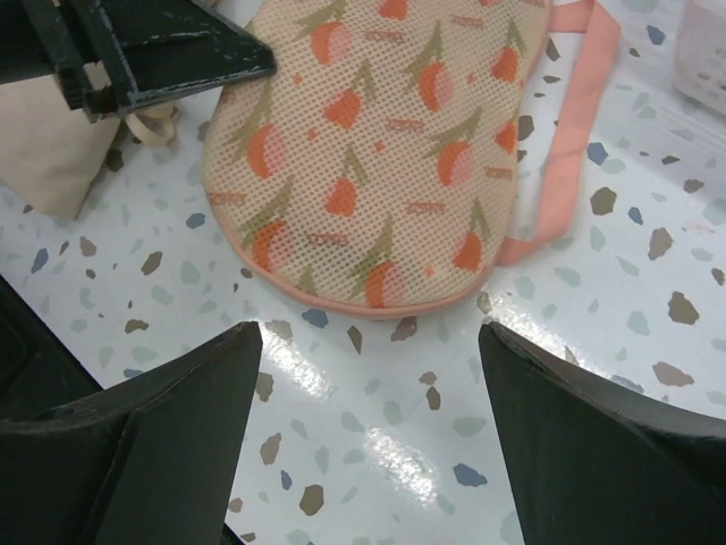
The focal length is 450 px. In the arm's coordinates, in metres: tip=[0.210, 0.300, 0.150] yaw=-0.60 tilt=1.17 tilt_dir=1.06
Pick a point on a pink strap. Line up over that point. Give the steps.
Pink strap: at (596, 61)
Where the gripper would land: (416, 367)
Gap right in the image: about 0.127 m
Gap up in the image: about 0.195 m
Image right, in the arm's axes = (cos(yaw), sin(yaw)) = (cos(-0.60), sin(-0.60)) = (0.825, -0.565)
Image up, in the arm's axes = (-sin(yaw), cos(yaw)) = (0.565, 0.825)
Move = gap right * image right + gap up * image up = 0.127 * (0.825, -0.565) + 0.195 * (0.565, 0.825) = (0.215, 0.089) m
New position = tip + move = (0.210, 0.300) + (0.215, 0.089) = (0.425, 0.389) m
Distance to move = sqrt(0.215^2 + 0.089^2) = 0.233 m
Lined up before moving (within 0.02 m)? 0.233 >= 0.02, so no
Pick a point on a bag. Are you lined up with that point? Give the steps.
Bag: at (359, 170)
Where the gripper would land: (416, 367)
Gap right in the image: about -0.020 m
Gap up in the image: about 0.100 m
Image right, in the arm's axes = (cos(yaw), sin(yaw)) = (cos(-0.60), sin(-0.60)) = (0.825, -0.565)
Image up, in the arm's axes = (-sin(yaw), cos(yaw)) = (0.565, 0.825)
Move = gap right * image right + gap up * image up = -0.020 * (0.825, -0.565) + 0.100 * (0.565, 0.825) = (0.040, 0.094) m
New position = tip + move = (0.210, 0.300) + (0.040, 0.094) = (0.250, 0.394) m
Distance to move = sqrt(0.040^2 + 0.094^2) = 0.102 m
Lined up (within 0.02 m)? 0.102 >= 0.02, so no
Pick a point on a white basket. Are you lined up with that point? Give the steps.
White basket: at (699, 78)
Where the gripper would land: (416, 367)
Gap right in the image: about 0.180 m
Gap up in the image: about 0.167 m
Image right, in the arm's axes = (cos(yaw), sin(yaw)) = (cos(-0.60), sin(-0.60)) = (0.825, -0.565)
Image up, in the arm's axes = (-sin(yaw), cos(yaw)) = (0.565, 0.825)
Move = gap right * image right + gap up * image up = 0.180 * (0.825, -0.565) + 0.167 * (0.565, 0.825) = (0.243, 0.036) m
New position = tip + move = (0.210, 0.300) + (0.243, 0.036) = (0.453, 0.336) m
Distance to move = sqrt(0.243^2 + 0.036^2) = 0.246 m
Lined up (within 0.02 m)? 0.246 >= 0.02, so no
